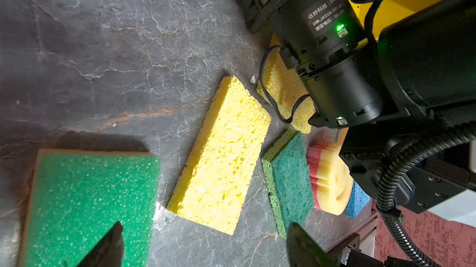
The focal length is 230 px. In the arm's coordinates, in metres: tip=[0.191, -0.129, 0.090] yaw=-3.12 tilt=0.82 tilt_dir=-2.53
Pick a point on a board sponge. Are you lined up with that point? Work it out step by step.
Board sponge: pixel (94, 189)
Going straight down, the gripper lands at: (135, 191)
Error right in the image ~ -0.023 m
Error up in the image ~ 0.007 m
Image right, in the arm's axes = (cos(yaw), sin(yaw)) = (cos(-3.12), sin(-3.12)) = (-1.000, -0.022)
Image up, in the arm's axes = (-sin(yaw), cos(yaw)) = (0.022, -1.000)
Move = error right * image right + error up * image up = -0.023 * (-1.000, -0.022) + 0.007 * (0.022, -1.000) = (0.023, -0.006) m
Target = tip + move = (0.191, -0.129) + (0.023, -0.006) = (0.214, -0.135) m
Length of the move = sqrt(0.023**2 + (-0.006)**2) = 0.024 m
Lined up (within 0.02 m)? 0.024 >= 0.02, so no
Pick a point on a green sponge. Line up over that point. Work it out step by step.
Green sponge: pixel (284, 164)
Going straight down, the gripper lands at: (135, 191)
Error right in the image ~ 0.185 m
Error up in the image ~ -0.020 m (as if seen from straight overhead; perspective puts the point's pixel above the landing spot)
Image right, in the arm's axes = (cos(yaw), sin(yaw)) = (cos(-3.12), sin(-3.12)) = (-1.000, -0.022)
Image up, in the arm's axes = (-sin(yaw), cos(yaw)) = (0.022, -1.000)
Move = error right * image right + error up * image up = 0.185 * (-1.000, -0.022) + (-0.020) * (0.022, -1.000) = (-0.185, 0.016) m
Target = tip + move = (0.191, -0.129) + (-0.185, 0.016) = (0.006, -0.113) m
Length of the move = sqrt((-0.185)**2 + 0.016**2) = 0.186 m
Lined up already (within 0.02 m)? 0.186 >= 0.02, so no
